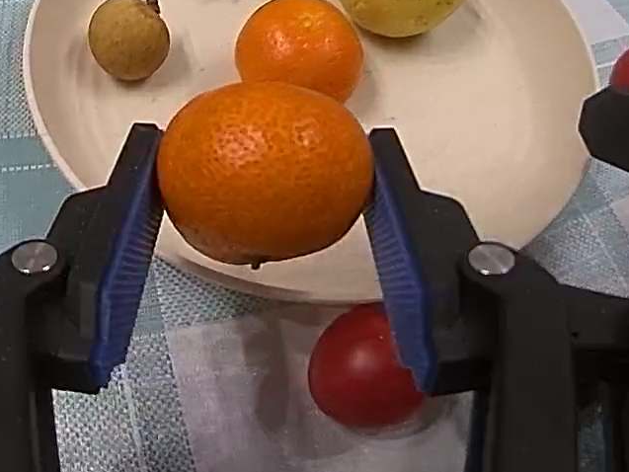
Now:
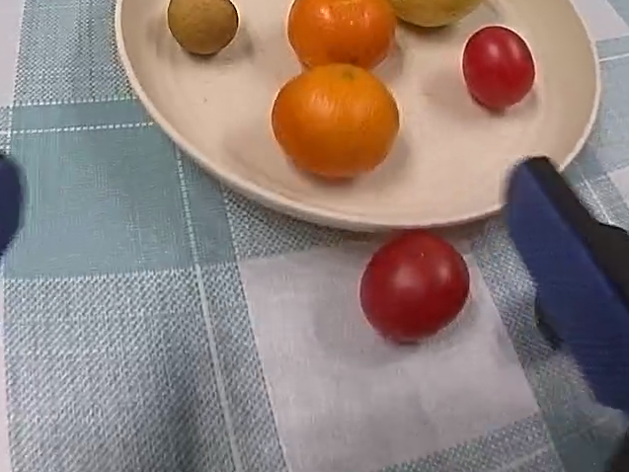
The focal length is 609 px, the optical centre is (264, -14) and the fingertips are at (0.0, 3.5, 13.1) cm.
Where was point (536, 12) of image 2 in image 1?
[522, 13]
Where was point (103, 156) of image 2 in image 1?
[14, 203]
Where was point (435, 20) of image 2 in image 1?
[405, 29]
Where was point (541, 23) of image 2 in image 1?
[528, 26]
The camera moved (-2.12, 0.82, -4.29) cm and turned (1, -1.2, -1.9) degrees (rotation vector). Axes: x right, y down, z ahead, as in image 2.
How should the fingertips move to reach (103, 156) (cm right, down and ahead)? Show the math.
Same point in image 1: (14, 203)
Lens distortion: too large to triangulate
Depth ≈ 24.1 cm
Right of the camera ≈ -6.7 cm
Down from the camera ≈ 7.1 cm
From the fingertips = (right, down, depth) - fingertips = (-6.7, 7.1, 24.1) - (0.0, 3.5, 13.1) = (-6.7, 3.6, 11.0) cm
Between the fingers? no
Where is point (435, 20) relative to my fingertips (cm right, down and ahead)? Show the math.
Same point in image 1: (405, 29)
Lens distortion: small
Corrected for the turn = (405, 29) rotated by (-1, 1.2, 1.9) degrees = (417, 45)
Parallax in y = 45 - 20 = 25 px
Pixels from centre = 45 - (-14) = 59 px
Depth = (focal length × move down - pixels from centre × move ahead) / parallax = (609 × 0.82 - 59 × (-4.29)) / 25 = (499.38 - (-253.11)) / 25 = 752.49 / 25 = 30.1 cm
Right of the camera ≈ 8.7 cm
Down from the camera ≈ 1.7 cm
From the fingertips = (right, down, depth) - fingertips = (8.7, 1.7, 30.1) - (0.0, 3.5, 13.1) = (8.7, -1.8, 17.0) cm
Between the fingers? no
